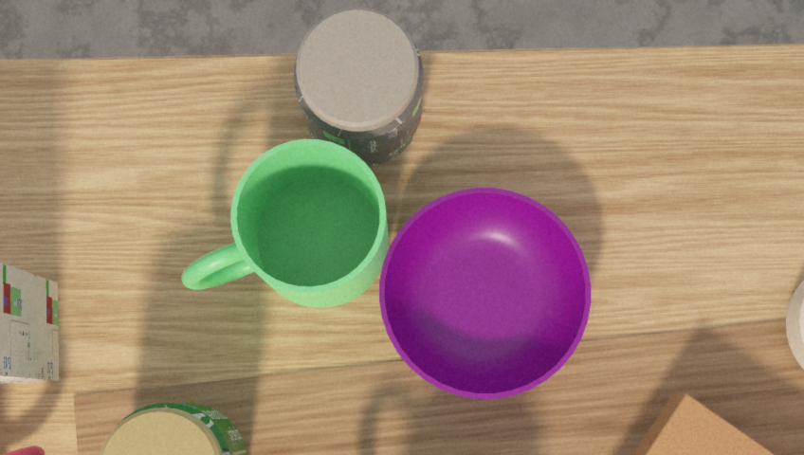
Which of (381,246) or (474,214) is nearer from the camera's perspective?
(381,246)

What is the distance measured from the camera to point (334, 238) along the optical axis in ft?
2.534

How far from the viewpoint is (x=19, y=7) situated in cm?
161.9

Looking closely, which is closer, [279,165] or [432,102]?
[279,165]

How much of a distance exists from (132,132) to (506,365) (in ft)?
0.837

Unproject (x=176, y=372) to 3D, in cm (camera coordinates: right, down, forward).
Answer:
(-12.8, 8.2, 76.7)

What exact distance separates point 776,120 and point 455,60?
0.190 meters

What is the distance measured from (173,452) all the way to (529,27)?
1045 mm

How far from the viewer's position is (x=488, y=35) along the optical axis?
161.2 cm

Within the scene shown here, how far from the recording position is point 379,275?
2.538ft

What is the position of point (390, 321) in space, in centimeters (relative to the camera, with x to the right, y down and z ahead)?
(-0.6, 5.2, 73.8)

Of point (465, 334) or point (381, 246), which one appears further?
point (465, 334)

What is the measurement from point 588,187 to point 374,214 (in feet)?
0.410

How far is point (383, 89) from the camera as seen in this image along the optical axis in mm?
681

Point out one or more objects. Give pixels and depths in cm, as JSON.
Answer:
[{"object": "jar", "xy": [360, 83], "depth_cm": 68.1}, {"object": "mug", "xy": [302, 227], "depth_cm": 77.3}]

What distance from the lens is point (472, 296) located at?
2.514 feet

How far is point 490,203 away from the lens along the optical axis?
75.4 cm

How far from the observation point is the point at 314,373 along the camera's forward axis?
0.765 m
